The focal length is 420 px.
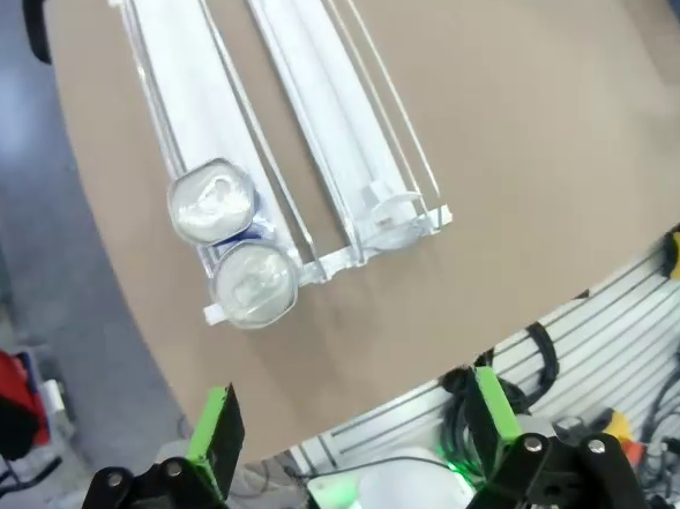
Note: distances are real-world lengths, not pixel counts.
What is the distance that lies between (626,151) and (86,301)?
1490 mm

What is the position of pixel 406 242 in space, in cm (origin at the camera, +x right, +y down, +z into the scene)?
(6.0, -1.1, 37.2)

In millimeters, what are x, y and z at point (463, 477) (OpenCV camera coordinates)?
(166, 298, 488)

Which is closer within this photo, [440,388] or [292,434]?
[292,434]

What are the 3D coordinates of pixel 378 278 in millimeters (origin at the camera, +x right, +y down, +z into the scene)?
(36, 23, 392)

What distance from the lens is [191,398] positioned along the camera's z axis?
0.375 metres

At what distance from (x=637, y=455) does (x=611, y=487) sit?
623 mm

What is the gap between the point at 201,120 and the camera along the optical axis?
1.198 ft

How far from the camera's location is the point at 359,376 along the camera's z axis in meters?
0.393

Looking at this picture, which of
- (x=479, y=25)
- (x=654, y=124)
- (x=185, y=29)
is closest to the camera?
(x=185, y=29)

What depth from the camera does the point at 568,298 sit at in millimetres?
418

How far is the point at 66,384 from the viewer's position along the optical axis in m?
1.227

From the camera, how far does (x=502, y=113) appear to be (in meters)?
0.404

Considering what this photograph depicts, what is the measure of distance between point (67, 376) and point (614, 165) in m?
1.627

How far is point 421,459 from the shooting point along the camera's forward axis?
1.636 ft

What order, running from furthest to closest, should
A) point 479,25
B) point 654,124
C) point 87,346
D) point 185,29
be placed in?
point 87,346 > point 654,124 > point 479,25 > point 185,29

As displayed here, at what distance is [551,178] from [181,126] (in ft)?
1.259

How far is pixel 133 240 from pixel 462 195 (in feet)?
1.060

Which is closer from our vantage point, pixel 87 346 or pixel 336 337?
pixel 336 337

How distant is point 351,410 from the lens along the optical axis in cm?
39.4

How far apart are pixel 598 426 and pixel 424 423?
1.057ft

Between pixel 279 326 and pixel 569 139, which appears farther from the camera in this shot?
pixel 569 139

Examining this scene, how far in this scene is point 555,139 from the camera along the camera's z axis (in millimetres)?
411
